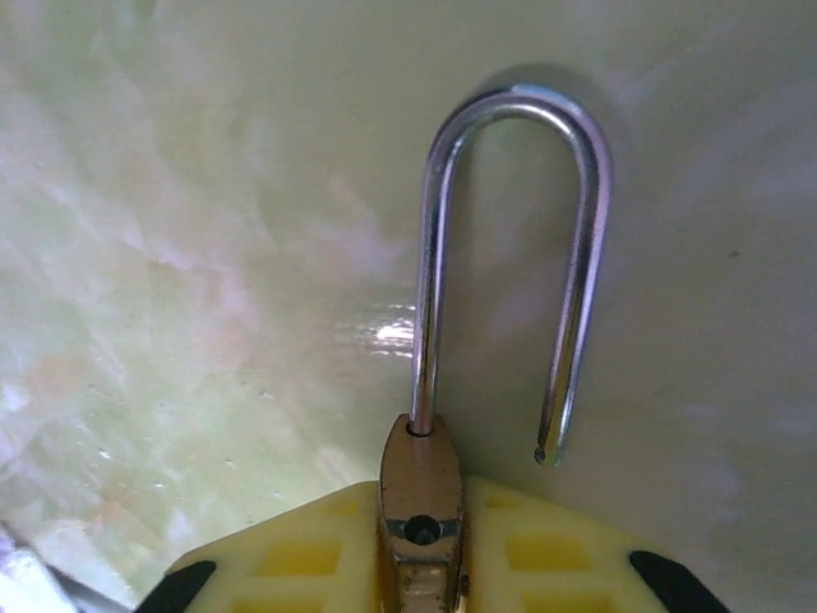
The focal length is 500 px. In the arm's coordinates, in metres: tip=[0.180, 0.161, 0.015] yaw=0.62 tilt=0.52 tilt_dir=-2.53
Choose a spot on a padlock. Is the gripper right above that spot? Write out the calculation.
Padlock: at (421, 505)
Going straight down, the gripper lands at: (433, 485)
Error right in the image ≈ 0.007 m, after correcting for the viewing angle (in raw pixels, the point is left of the landing spot)
Error up in the image ≈ 0.013 m, after correcting for the viewing angle (in raw pixels, the point is below the landing spot)
Image right, in the arm's axes = (cos(yaw), sin(yaw)) = (cos(0.62), sin(0.62)) = (0.814, 0.581)
Image up, in the arm's axes = (-sin(yaw), cos(yaw)) = (-0.581, 0.814)
Move = error right × image right + error up × image up = 0.007 × (0.814, 0.581) + 0.013 × (-0.581, 0.814) = (-0.002, 0.015) m
New position = tip + move = (0.180, 0.161) + (-0.002, 0.015) = (0.178, 0.176) m
Length of the move = √((-0.002)² + 0.015²) = 0.015 m
Lined up (within 0.02 m)? 0.015 < 0.02, so yes
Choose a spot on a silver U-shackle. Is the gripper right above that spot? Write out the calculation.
Silver U-shackle: at (512, 109)
Going straight down, the gripper lands at: (433, 485)
Error right in the image ≈ 0.013 m
Error up in the image ≈ 0.068 m
Image right, in the arm's axes = (cos(yaw), sin(yaw)) = (cos(0.62), sin(0.62)) = (0.814, 0.581)
Image up, in the arm's axes = (-sin(yaw), cos(yaw)) = (-0.581, 0.814)
Move = error right × image right + error up × image up = 0.013 × (0.814, 0.581) + 0.068 × (-0.581, 0.814) = (-0.029, 0.063) m
New position = tip + move = (0.180, 0.161) + (-0.029, 0.063) = (0.151, 0.224) m
Length of the move = √((-0.029)² + 0.063²) = 0.069 m
Lined up (within 0.02 m)? 0.069 ≥ 0.02, so no
